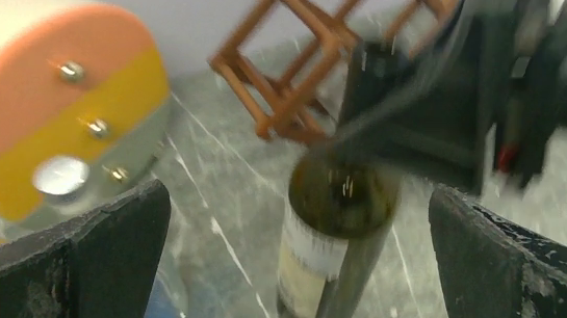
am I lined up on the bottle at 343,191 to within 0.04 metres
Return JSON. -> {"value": false}
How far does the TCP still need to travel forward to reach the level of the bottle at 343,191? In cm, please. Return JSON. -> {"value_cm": 6.5}
